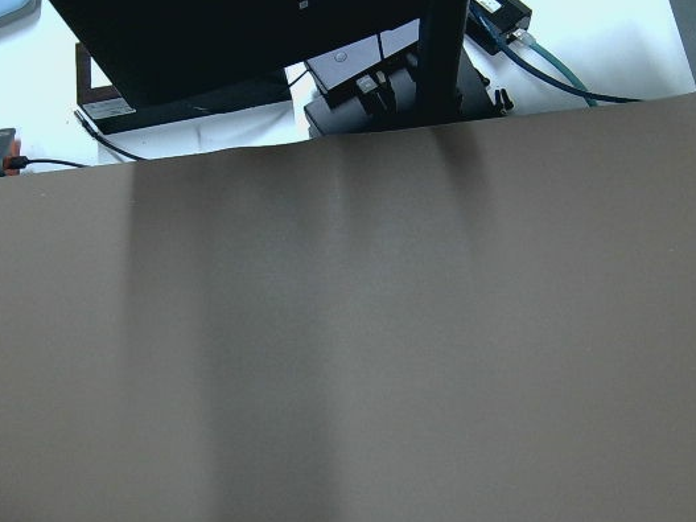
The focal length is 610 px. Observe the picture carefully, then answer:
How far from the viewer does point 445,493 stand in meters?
0.474

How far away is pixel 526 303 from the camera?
515mm

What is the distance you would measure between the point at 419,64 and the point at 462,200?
0.408 feet

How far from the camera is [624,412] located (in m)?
0.483

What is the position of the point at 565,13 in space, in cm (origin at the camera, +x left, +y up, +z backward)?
(-25.4, 28.8, -71.8)

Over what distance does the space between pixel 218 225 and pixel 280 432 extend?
19.3cm

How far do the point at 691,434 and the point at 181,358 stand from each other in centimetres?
41.1

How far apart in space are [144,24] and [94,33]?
0.038 meters

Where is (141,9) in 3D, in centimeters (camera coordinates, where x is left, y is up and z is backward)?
(15.3, 18.7, -45.0)

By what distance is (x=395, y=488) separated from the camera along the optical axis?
18.78 inches

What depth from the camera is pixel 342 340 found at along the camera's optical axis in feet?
1.689

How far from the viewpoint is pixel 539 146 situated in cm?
55.8

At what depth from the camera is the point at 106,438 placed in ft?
1.649

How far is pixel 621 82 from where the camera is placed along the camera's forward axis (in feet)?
2.254

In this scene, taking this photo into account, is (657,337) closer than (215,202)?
Yes

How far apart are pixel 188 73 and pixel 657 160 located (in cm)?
42.1

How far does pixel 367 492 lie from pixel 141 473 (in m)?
0.184

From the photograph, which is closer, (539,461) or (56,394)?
(539,461)

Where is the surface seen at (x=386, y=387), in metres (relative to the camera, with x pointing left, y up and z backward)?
(-0.031, -0.104, -0.501)

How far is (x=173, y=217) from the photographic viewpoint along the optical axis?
0.560m

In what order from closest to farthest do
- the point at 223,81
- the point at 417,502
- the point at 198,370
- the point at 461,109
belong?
the point at 417,502 < the point at 198,370 < the point at 223,81 < the point at 461,109

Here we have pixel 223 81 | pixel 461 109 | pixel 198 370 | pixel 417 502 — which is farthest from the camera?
pixel 461 109

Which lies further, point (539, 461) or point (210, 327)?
point (210, 327)
